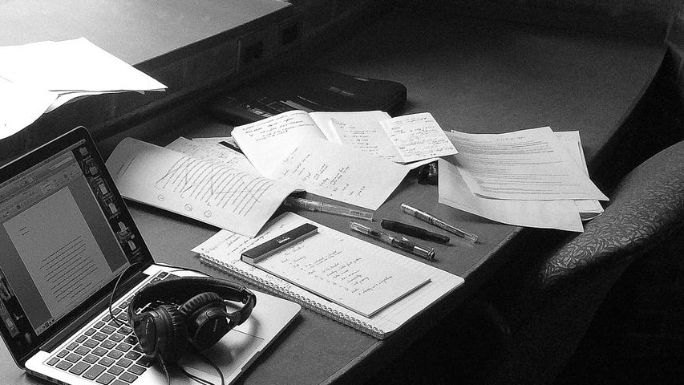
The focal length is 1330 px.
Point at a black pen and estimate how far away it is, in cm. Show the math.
Location: (395, 241)
Edge pixels: (349, 224), (436, 257)
Size in pixels = sqrt((436 - 349)**2 + (257 - 224)**2) = 93 px
Actual size ~ 11.2 cm
Depth = focal length * actual size / size in pixels = 1330 * 11.2 / 93 = 160.2 cm
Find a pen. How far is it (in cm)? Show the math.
Location: (329, 208)
Edge pixels: (284, 202), (374, 217)
Size in pixels = sqrt((374 - 284)**2 + (217 - 202)**2) = 91 px
Actual size ~ 11.9 cm
Depth = focal length * actual size / size in pixels = 1330 * 11.9 / 91 = 173.9 cm
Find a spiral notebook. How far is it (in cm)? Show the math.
Location: (349, 244)
Edge pixels: (192, 249), (439, 298)
Size in pixels = sqrt((439 - 192)**2 + (298 - 249)**2) = 252 px
Actual size ~ 28.7 cm
Depth = focal length * actual size / size in pixels = 1330 * 28.7 / 252 = 151.5 cm
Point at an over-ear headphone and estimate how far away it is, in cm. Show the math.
Location: (186, 314)
Edge pixels: (135, 326), (254, 298)
Size in pixels = sqrt((254 - 135)**2 + (326 - 298)**2) = 122 px
Actual size ~ 12.6 cm
Depth = focal length * actual size / size in pixels = 1330 * 12.6 / 122 = 137.4 cm
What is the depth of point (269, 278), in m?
1.518
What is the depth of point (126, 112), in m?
1.912
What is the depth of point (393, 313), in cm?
146.0
